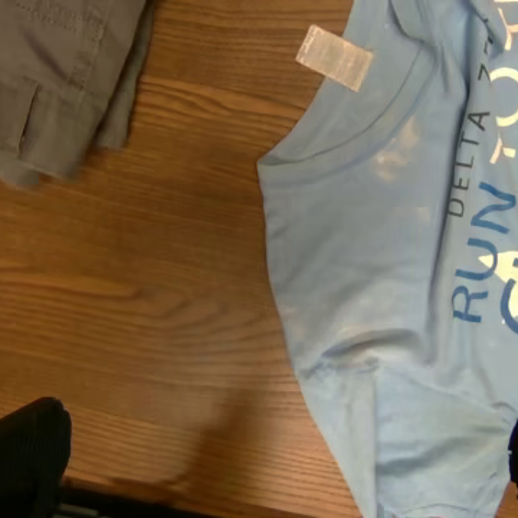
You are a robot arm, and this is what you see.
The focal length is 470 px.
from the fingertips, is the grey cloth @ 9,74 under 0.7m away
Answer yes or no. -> yes
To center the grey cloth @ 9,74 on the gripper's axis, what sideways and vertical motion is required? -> The gripper should go 0.167m left and 0.051m up.
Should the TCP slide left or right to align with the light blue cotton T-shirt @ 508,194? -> Right!
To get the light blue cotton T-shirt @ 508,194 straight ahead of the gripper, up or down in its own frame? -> It's down.
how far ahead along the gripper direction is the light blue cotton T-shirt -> 0.255m ahead.
